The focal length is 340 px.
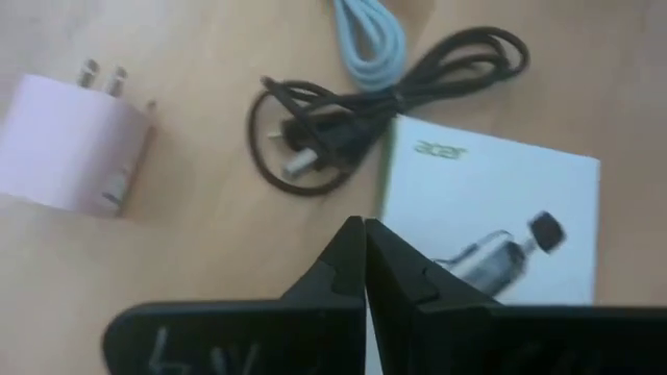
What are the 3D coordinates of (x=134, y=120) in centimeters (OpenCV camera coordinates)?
(-7.7, -2.6, 13.1)

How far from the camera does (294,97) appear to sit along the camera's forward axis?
14.0cm

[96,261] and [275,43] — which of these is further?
[275,43]

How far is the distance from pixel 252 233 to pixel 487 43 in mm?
139

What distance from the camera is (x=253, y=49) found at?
15.7cm

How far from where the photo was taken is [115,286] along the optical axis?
133 mm

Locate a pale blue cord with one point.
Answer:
(371,30)

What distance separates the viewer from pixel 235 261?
5.39 inches

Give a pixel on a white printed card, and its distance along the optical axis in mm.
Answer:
(490,208), 127 mm

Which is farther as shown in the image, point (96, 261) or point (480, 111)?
point (480, 111)

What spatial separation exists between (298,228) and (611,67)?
168 millimetres

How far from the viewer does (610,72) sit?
0.16 m

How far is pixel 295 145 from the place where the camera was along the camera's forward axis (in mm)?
141

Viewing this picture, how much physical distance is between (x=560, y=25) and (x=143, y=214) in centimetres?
21.3

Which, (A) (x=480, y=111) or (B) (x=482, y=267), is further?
(A) (x=480, y=111)

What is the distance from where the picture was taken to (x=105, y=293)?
132 millimetres

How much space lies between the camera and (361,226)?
0.327 ft

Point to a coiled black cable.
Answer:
(354, 104)

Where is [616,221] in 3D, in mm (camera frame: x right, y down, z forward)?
(124, 15, 147)

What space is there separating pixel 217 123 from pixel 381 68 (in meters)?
0.08
